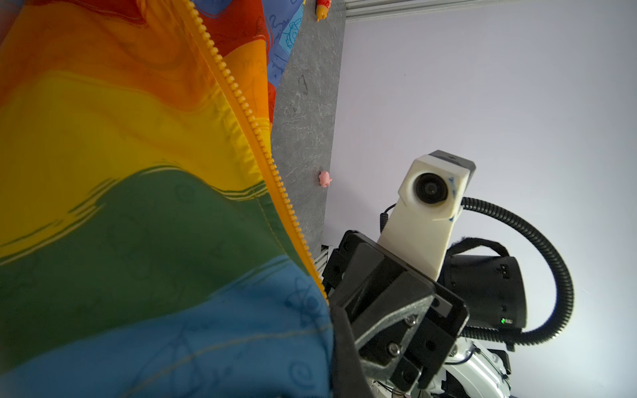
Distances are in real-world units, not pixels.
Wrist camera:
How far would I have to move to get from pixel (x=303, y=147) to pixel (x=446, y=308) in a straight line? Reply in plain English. The 3D distance between pixel (x=303, y=147) and pixel (x=446, y=308) comes to 426 millimetres.
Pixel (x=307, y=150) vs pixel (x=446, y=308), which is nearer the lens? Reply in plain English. In this photo, of pixel (x=307, y=150) and pixel (x=446, y=308), the one closer to the camera is pixel (x=446, y=308).
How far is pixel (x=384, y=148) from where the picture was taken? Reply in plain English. From the viewpoint of this photo, pixel (x=384, y=148) is 701 millimetres away.
